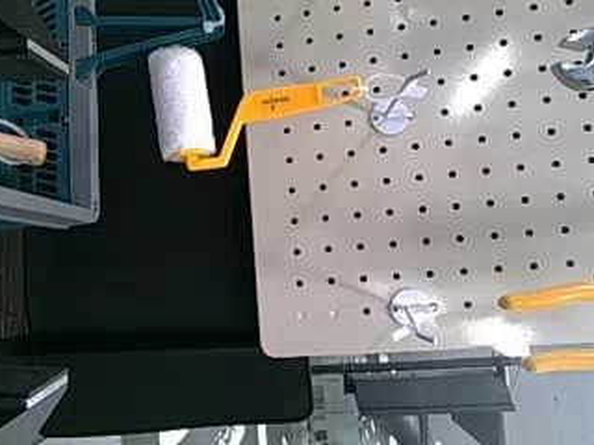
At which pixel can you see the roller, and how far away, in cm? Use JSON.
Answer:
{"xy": [180, 102], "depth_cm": 28.9}

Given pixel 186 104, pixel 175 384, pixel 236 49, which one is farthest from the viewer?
pixel 236 49

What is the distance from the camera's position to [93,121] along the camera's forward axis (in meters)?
0.304

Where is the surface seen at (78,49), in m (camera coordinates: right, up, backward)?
(-0.175, 0.140, -0.307)

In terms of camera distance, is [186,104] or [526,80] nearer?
[186,104]

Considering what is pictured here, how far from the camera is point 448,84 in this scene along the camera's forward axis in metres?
0.377

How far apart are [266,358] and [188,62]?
0.276m

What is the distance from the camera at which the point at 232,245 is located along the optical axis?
0.392 m

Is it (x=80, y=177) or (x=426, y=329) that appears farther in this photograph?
(x=426, y=329)

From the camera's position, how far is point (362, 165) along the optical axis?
37.5cm

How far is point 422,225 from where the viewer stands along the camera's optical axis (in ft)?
1.201

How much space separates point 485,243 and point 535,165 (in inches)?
3.18

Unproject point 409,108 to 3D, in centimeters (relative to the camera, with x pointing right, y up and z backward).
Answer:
(10.1, 10.5, -37.7)

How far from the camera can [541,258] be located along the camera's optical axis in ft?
1.175

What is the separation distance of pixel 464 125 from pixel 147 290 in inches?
13.35

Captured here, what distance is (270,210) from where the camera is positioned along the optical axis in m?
0.376

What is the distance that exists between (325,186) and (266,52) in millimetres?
145

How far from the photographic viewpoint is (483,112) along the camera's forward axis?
1.221 feet
